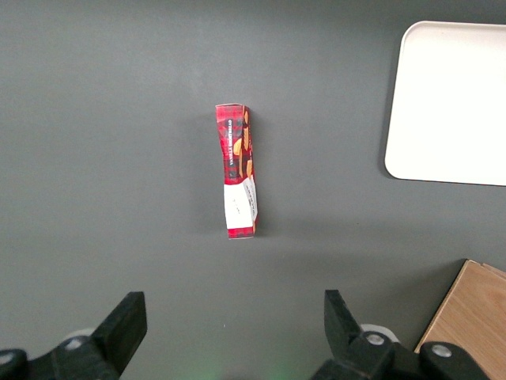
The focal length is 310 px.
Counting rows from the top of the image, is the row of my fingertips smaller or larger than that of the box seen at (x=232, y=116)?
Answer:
larger
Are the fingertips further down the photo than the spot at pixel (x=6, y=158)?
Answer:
yes
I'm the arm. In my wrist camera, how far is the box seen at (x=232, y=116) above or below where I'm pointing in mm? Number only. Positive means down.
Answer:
-116
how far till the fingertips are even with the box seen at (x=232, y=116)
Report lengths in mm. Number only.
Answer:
303
